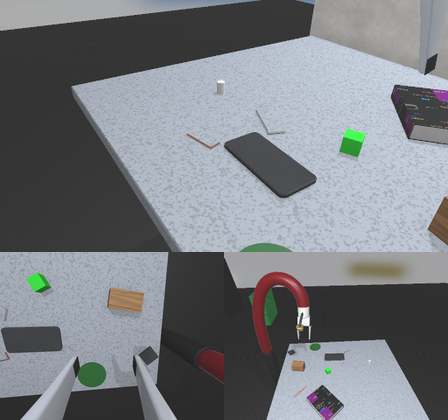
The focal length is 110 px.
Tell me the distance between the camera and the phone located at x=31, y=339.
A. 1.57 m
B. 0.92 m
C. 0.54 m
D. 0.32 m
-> D
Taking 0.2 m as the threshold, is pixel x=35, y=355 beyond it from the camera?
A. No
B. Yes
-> B
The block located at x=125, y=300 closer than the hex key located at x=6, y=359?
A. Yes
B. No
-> A
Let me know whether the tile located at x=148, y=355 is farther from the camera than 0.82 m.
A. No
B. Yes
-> A
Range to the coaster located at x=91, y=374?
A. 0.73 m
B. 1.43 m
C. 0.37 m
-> C
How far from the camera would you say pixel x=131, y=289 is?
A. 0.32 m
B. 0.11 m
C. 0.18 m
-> A
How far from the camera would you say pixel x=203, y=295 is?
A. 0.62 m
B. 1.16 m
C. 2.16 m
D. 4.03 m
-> B
